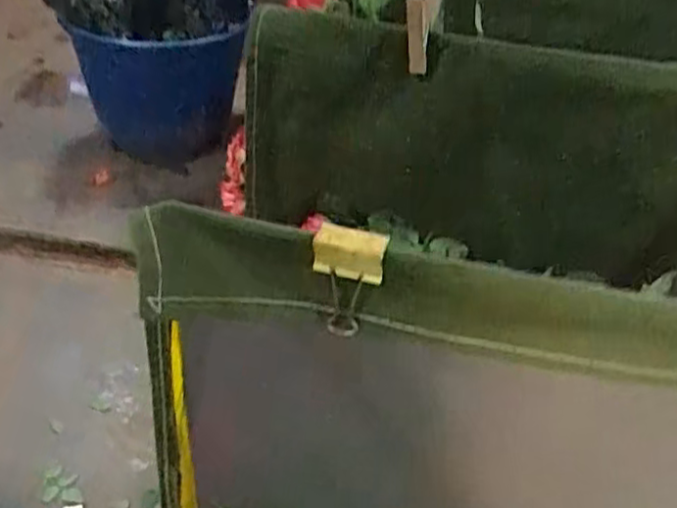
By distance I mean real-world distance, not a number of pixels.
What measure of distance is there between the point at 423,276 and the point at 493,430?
0.429ft

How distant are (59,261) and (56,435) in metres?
0.485

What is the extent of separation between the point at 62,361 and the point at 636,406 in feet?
4.826

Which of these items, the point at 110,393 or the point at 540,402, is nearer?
the point at 540,402

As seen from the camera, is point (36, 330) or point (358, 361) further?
point (36, 330)

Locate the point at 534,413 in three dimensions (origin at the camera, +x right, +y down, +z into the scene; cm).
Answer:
(10.2, 8.3, 38.4)

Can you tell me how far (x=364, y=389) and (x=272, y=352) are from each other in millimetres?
53

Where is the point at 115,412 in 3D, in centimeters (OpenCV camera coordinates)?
(-47.1, 33.4, 154.8)

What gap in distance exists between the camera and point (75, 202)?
189.0 cm

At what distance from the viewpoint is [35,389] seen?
5.210 ft

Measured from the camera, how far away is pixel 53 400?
5.165 feet

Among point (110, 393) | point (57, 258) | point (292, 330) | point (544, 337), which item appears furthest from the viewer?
point (57, 258)

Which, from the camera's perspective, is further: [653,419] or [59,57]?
[59,57]

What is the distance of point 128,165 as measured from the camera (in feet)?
5.854

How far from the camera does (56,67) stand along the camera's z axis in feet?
6.117

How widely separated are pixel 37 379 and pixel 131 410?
236 millimetres

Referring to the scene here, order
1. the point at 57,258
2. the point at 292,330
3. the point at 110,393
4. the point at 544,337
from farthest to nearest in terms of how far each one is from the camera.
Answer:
1. the point at 57,258
2. the point at 110,393
3. the point at 292,330
4. the point at 544,337

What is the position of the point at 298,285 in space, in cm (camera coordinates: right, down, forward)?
(-1.8, 1.5, 33.9)

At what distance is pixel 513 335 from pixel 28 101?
72.17 inches

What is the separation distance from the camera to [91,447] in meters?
1.520

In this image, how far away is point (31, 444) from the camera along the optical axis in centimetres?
152.5

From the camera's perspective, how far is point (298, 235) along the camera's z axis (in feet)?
1.038

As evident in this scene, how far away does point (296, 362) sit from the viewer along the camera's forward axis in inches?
15.35
